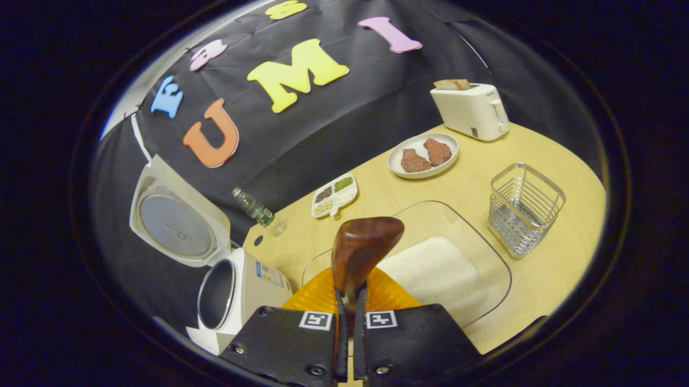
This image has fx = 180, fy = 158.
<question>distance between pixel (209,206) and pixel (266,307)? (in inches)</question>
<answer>11 inches</answer>
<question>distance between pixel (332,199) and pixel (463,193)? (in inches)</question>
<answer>14 inches</answer>
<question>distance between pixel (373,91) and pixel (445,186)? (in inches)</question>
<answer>20 inches</answer>
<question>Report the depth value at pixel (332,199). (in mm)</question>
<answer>529 millimeters</answer>
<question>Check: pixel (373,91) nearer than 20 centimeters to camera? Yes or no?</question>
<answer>No</answer>
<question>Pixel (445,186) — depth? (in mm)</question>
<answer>331 millimeters</answer>
